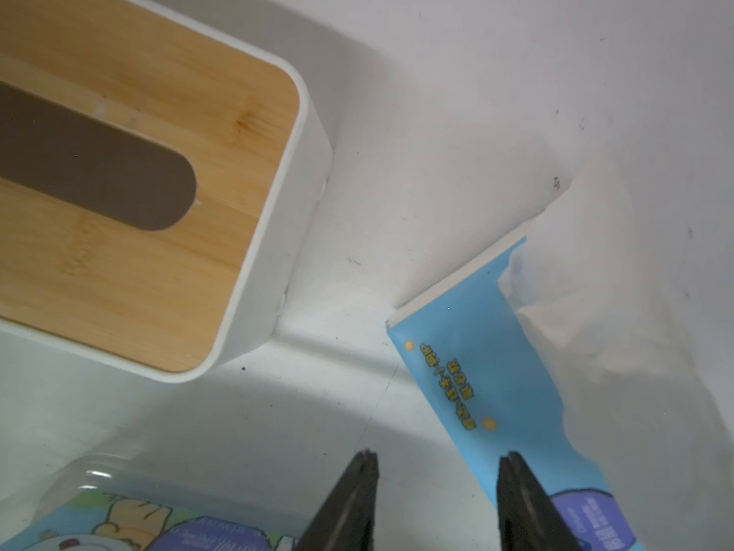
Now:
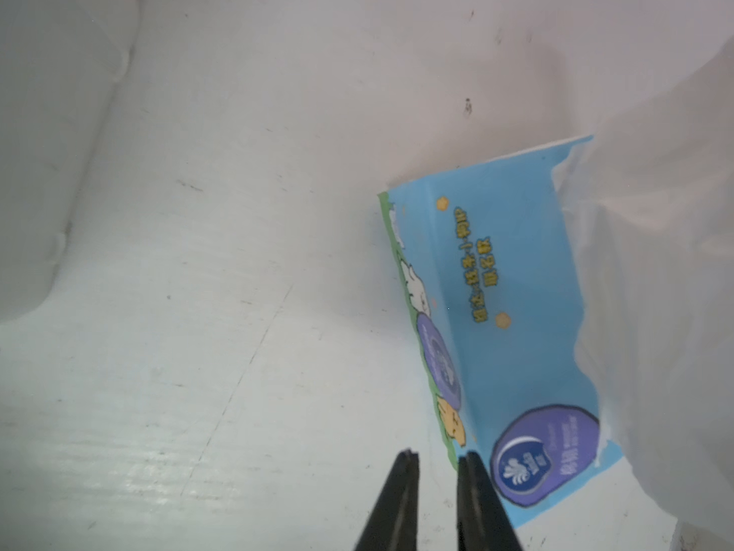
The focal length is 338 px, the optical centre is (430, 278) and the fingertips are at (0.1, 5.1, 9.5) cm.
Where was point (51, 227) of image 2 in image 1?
[280, 291]
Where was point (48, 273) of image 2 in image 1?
[274, 320]
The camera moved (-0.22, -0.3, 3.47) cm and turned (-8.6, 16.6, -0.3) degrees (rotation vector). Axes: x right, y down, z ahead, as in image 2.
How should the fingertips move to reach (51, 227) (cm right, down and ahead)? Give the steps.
In image 1: (280, 291)
Lens distortion: small
Corrected for the turn = (280, 291) rotated by (8.6, -16.6, 0.3) degrees = (139, 236)
Disparity in x = 139 − 51 = 88 px
Pixels from centre = 139 − 430 = -291 px
Depth = (focal length × move right − pixels from centre × move ahead) / disparity = (338 × (-0.22) − (-291) × 3.47) / 88 = (-74.36 − (-1009.77)) / 88 = 935.41 / 88 = 10.6 cm
Right of the camera = (x − centre x) × depth / focal length = (51 − 430) × 10.6 / 338 = -11.9 cm
Down from the camera = (y − centre y) × depth / focal length = (227 − 278) × 10.6 / 338 = -1.6 cm
From the fingertips = (right, down, depth) − fingertips = (-11.9, -1.6, 10.6) − (0.1, 5.1, 9.5) = (-12.0, -6.7, 1.1) cm
Would closing now pinch that exact spot? no
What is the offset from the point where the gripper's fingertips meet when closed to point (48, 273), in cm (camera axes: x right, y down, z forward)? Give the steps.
In image 1: (274, 320)
Lens distortion: small
Corrected for the turn = (274, 320) rotated by (8.6, -16.6, 0.3) degrees = (134, 271)
Disparity in x = 134 − 48 = 86 px
Pixels from centre = 134 − 430 = -296 px
Depth = (focal length × move right − pixels from centre × move ahead) / disparity = (338 × (-0.22) − (-296) × 3.47) / 86 = (-74.36 − (-1027.12)) / 86 = 952.76 / 86 = 11.1 cm
Right of the camera = (x − centre x) × depth / focal length = (48 − 430) × 11.1 / 338 = -12.5 cm
Down from the camera = (y − centre y) × depth / focal length = (273 − 278) × 11.1 / 338 = -0.2 cm
From the fingertips = (right, down, depth) − fingertips = (-12.5, -0.2, 11.1) − (0.1, 5.1, 9.5) = (-12.6, -5.3, 1.6) cm
Would closing now pinch that exact spot? no
